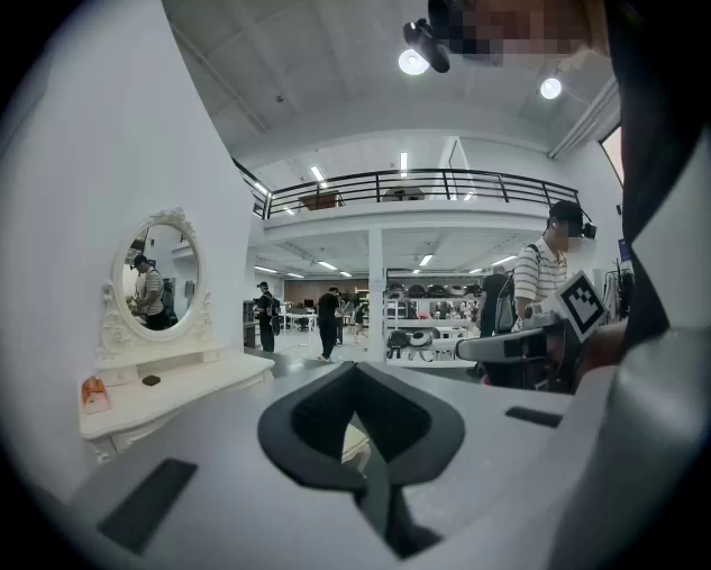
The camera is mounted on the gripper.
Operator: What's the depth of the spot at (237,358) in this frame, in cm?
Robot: The spot at (237,358) sits about 92 cm away.
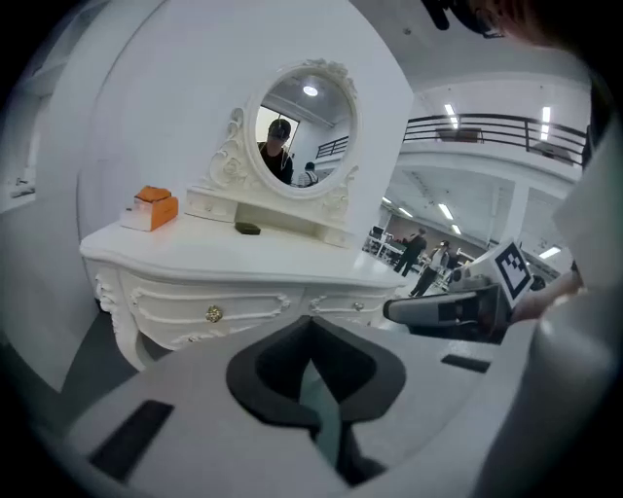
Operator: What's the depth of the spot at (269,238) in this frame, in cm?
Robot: The spot at (269,238) sits about 45 cm away.
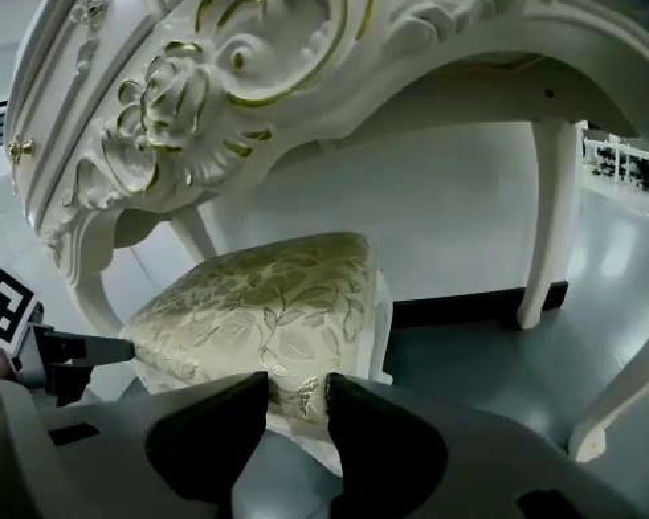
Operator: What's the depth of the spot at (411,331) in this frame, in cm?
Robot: The spot at (411,331) sits about 58 cm away.
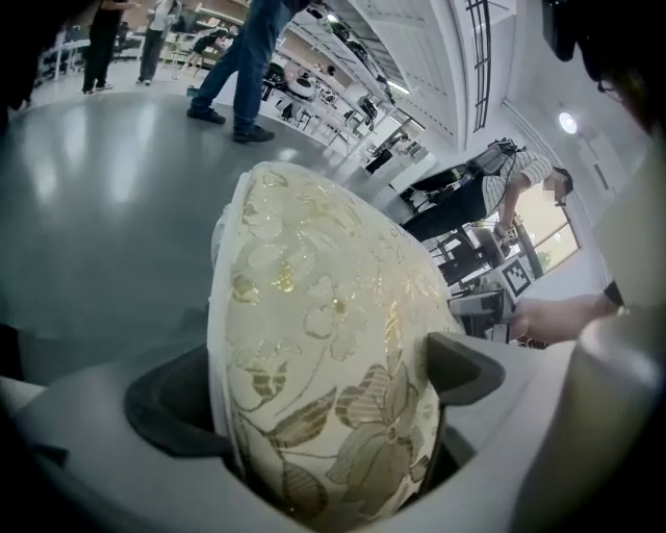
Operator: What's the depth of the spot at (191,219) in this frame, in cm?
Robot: The spot at (191,219) sits about 43 cm away.
